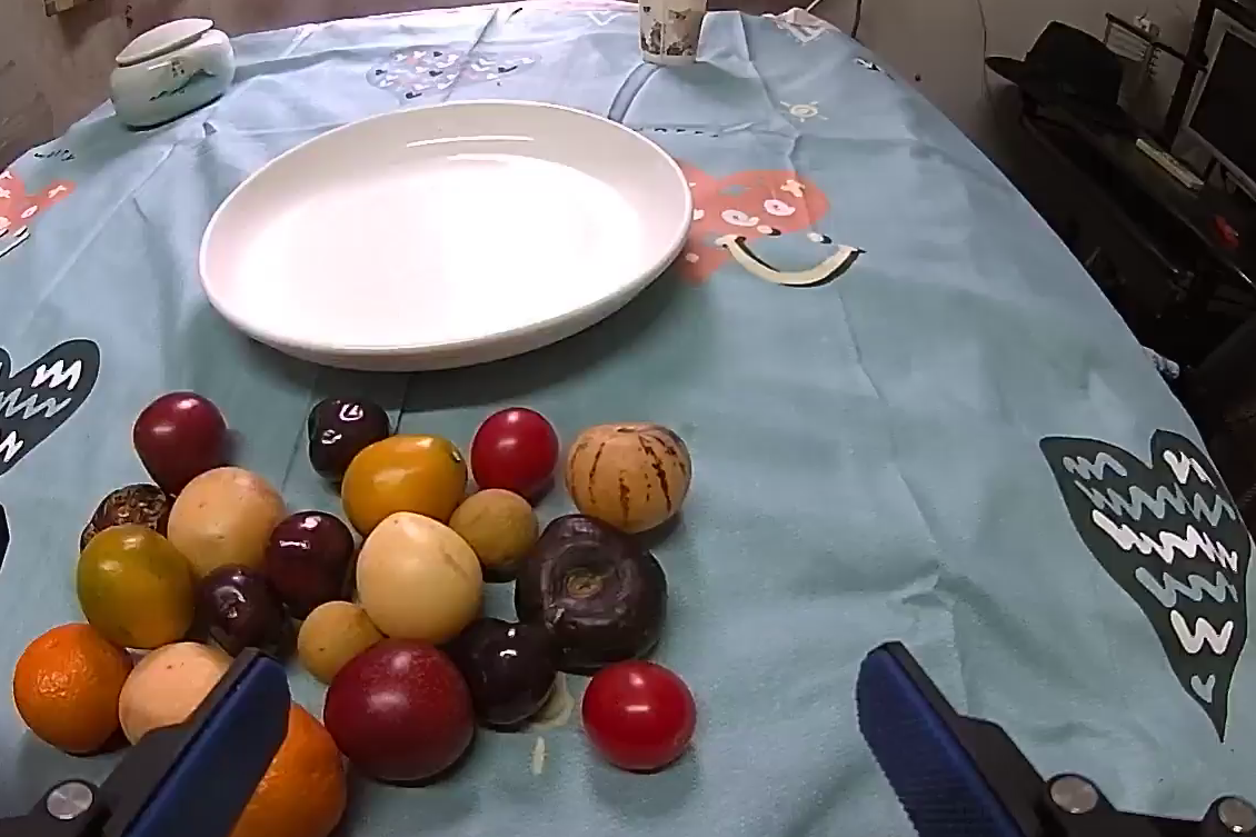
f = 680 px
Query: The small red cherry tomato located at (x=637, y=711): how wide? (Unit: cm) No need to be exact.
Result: A gripper closing on the small red cherry tomato located at (x=637, y=711) needs an opening of about 3 centimetres.
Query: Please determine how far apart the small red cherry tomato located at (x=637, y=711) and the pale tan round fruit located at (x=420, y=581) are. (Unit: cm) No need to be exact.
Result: Between the small red cherry tomato located at (x=637, y=711) and the pale tan round fruit located at (x=420, y=581), the distance is 7 centimetres.
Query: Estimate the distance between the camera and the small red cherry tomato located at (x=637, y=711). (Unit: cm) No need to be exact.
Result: The depth at the small red cherry tomato located at (x=637, y=711) is 17 centimetres.
